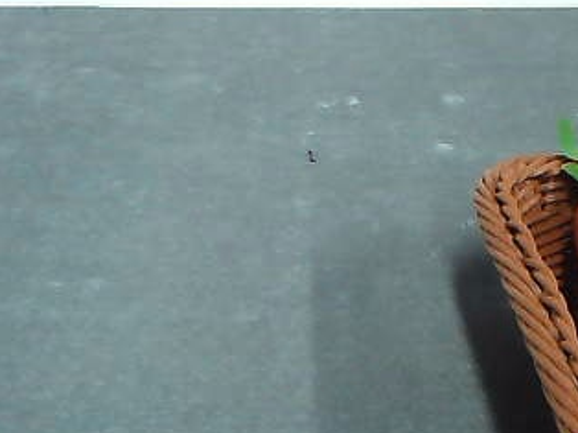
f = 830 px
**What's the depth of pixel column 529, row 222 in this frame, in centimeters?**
31.7 cm

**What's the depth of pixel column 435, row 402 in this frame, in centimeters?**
30.6 cm

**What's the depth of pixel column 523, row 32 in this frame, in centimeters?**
68.1 cm

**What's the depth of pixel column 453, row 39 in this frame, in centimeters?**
66.7 cm

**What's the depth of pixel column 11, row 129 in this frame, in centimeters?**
51.6 cm

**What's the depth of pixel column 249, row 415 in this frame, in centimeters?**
30.1 cm

